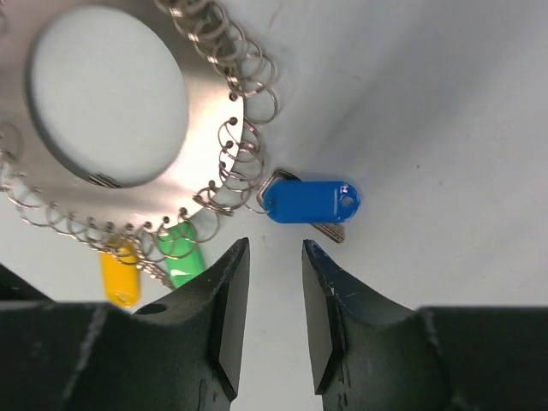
Is the width of the blue tag near column 292, row 201 too great for fingers that open to 4cm? Write 1 for yes and 0 for no.
0

What horizontal direction, left or right, takes the green-tagged key near column 185, row 269 to the blue tag near column 292, row 201 in this picture?
right

is the blue tag near column 292, row 201 down or up from the green-tagged key near column 185, row 269 in the photo? one word answer
up

